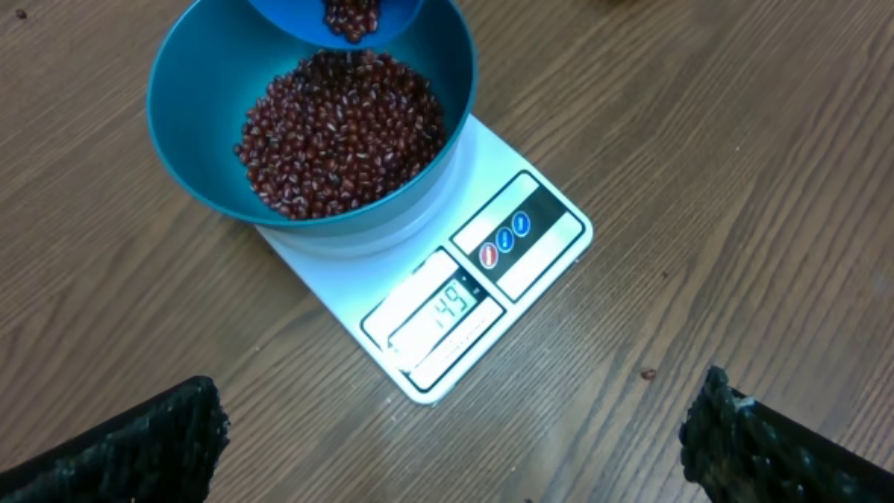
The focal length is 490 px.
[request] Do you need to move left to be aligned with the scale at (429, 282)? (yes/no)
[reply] Yes.
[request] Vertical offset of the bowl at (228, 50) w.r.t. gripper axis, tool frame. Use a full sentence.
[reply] Relative to where the jaws point in the wrist view, the bowl at (228, 50) is 4.1 cm up.
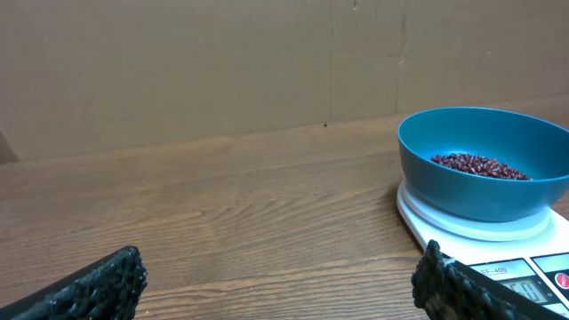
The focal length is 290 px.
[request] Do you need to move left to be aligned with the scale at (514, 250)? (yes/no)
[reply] No.
